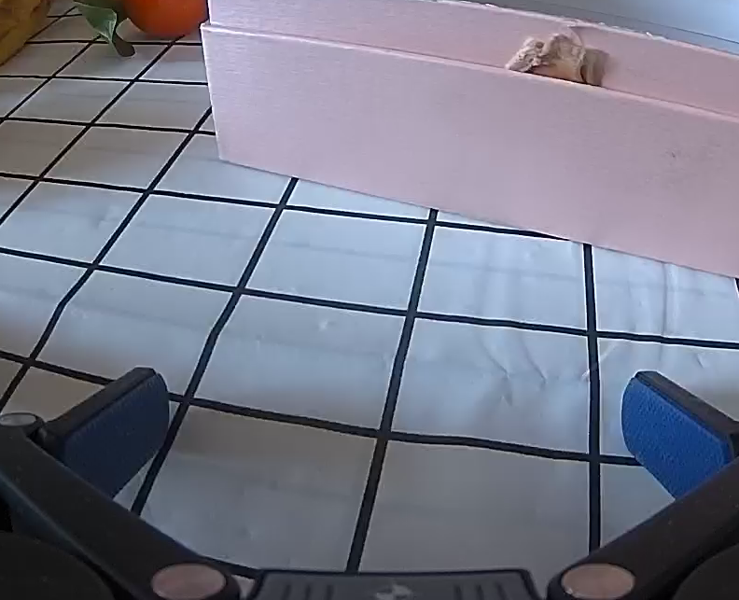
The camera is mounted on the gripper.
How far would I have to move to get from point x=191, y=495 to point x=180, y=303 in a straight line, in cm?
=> approx. 6.0 cm
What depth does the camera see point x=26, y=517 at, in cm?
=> approx. 6.8 cm
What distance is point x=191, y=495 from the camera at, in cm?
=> approx. 14.3 cm
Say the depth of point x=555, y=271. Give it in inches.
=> approx. 7.6 in
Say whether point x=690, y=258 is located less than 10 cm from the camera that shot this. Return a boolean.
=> false
